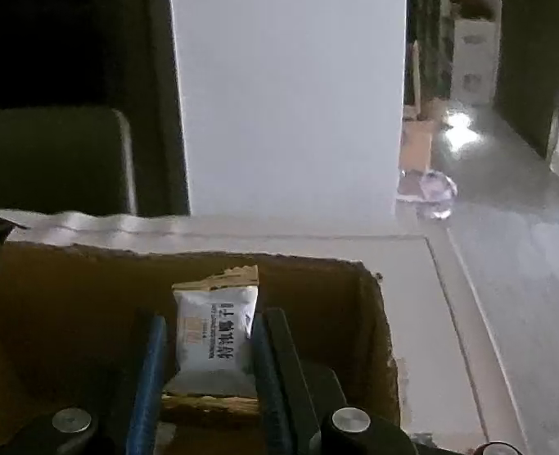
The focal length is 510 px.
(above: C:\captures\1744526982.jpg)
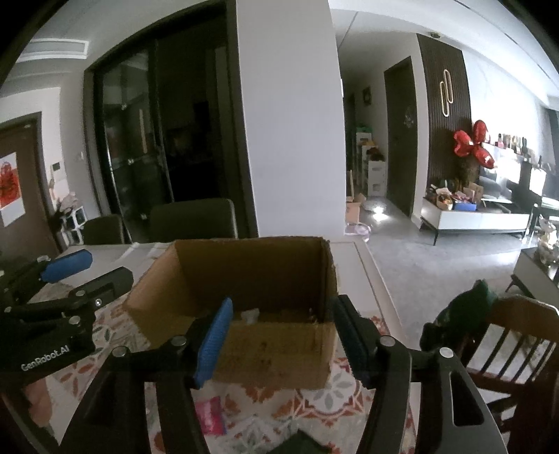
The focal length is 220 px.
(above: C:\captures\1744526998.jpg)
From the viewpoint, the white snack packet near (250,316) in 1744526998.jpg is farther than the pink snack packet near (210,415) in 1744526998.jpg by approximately 0.155 meters.
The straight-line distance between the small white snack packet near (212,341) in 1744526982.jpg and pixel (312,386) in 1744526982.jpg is 0.034 meters.
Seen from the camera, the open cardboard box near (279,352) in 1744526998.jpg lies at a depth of 0.179 meters.
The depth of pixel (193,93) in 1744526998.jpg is 1.192 meters.
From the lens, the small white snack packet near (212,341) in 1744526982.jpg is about 0.118 meters away.
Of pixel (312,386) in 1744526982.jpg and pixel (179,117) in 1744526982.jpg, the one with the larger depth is pixel (179,117) in 1744526982.jpg.
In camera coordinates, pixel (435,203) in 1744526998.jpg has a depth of 1.711 meters.
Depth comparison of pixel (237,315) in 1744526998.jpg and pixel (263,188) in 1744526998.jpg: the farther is pixel (263,188) in 1744526998.jpg.
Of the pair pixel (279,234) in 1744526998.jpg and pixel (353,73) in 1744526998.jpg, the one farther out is pixel (353,73) in 1744526998.jpg.
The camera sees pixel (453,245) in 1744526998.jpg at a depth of 1.768 meters.
